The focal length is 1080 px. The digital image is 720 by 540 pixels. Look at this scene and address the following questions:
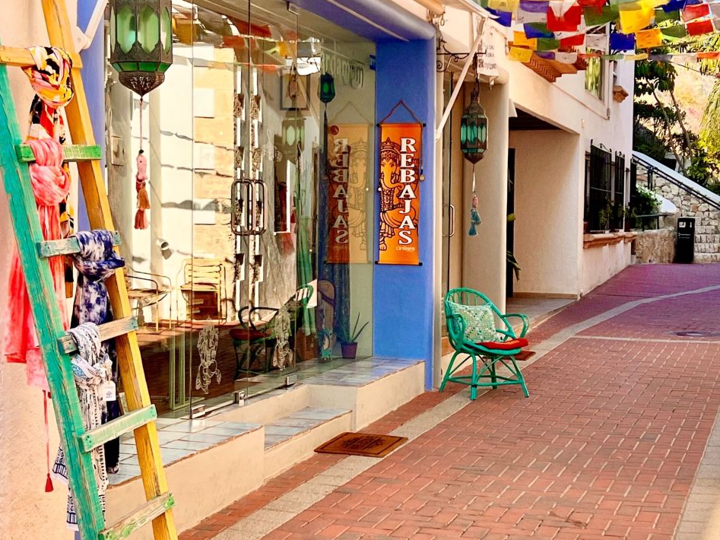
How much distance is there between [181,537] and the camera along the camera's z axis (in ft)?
16.8

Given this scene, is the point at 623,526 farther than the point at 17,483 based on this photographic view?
Yes

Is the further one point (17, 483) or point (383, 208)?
point (383, 208)

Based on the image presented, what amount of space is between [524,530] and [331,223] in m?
4.19

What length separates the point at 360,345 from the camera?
9.10 metres

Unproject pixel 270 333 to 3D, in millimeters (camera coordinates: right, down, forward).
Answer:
(-632, 448, 7698)

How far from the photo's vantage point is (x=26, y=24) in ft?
12.3

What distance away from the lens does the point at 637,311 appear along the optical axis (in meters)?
15.4

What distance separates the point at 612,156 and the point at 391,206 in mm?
13611

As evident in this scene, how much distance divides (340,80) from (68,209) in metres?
5.41

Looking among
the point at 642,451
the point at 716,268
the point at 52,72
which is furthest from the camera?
the point at 716,268

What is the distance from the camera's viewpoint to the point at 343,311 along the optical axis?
899cm

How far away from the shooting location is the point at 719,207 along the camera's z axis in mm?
27563

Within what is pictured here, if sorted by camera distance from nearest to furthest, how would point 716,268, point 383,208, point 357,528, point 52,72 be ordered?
1. point 52,72
2. point 357,528
3. point 383,208
4. point 716,268

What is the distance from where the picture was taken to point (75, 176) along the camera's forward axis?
13.1ft

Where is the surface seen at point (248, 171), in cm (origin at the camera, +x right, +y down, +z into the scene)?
(-74, -66, 725)

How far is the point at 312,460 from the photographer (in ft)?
21.9

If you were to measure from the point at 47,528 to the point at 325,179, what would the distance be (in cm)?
524

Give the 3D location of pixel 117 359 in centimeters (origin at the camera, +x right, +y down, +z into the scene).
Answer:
(-80, 30, 364)

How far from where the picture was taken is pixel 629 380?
31.4ft

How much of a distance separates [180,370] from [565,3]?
5.16 m

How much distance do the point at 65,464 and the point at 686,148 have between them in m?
36.2

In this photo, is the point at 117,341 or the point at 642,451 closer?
the point at 117,341
